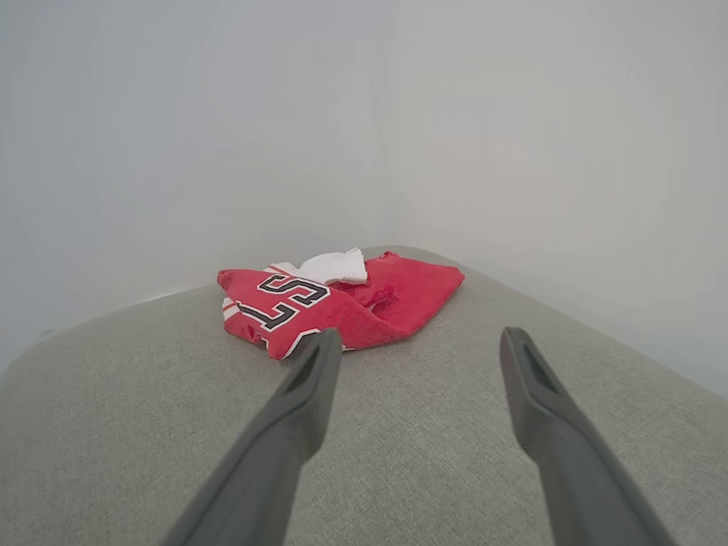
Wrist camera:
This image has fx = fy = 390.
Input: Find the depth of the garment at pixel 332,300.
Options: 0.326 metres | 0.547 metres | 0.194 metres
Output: 0.326 metres
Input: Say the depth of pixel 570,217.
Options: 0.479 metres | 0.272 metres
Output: 0.479 metres
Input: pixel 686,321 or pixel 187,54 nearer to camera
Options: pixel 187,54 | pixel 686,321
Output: pixel 686,321
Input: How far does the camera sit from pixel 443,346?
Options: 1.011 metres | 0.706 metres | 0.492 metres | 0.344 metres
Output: 0.344 metres
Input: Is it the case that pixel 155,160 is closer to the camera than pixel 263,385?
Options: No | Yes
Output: No
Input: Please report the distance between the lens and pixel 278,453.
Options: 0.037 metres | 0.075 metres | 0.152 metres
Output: 0.075 metres
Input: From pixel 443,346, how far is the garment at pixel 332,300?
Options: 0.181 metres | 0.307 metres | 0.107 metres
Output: 0.107 metres
